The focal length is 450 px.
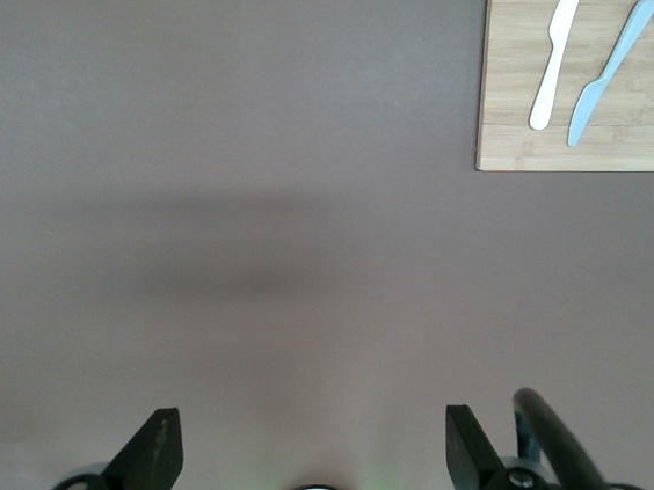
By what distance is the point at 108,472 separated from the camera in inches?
4.52

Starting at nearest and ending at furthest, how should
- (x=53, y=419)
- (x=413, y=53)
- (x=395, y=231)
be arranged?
(x=413, y=53)
(x=395, y=231)
(x=53, y=419)

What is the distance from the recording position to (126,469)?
4.50 inches

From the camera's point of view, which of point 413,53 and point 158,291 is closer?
point 413,53

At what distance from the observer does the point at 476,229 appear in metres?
0.57

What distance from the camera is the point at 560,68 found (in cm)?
50.6

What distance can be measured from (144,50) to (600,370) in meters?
0.73

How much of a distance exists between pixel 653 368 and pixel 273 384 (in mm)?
538

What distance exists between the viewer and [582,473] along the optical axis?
3.68 inches

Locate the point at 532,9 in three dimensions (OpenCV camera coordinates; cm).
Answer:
(23.0, -26.3, 49.2)

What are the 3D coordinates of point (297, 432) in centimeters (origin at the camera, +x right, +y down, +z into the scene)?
(-4.3, 27.5, 65.3)

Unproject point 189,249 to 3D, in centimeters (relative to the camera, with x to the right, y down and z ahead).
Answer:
(-17.8, 0.6, 58.9)

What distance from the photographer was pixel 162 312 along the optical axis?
2.007ft

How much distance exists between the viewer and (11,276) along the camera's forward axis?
605 mm

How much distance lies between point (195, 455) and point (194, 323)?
214mm

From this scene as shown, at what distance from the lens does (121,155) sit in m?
0.56

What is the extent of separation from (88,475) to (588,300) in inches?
24.82

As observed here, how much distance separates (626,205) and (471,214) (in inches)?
7.84

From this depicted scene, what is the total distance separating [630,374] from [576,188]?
0.29m

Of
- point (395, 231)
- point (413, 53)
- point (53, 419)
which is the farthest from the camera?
point (53, 419)

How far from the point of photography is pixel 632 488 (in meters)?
0.09

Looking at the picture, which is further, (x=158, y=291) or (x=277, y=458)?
(x=277, y=458)
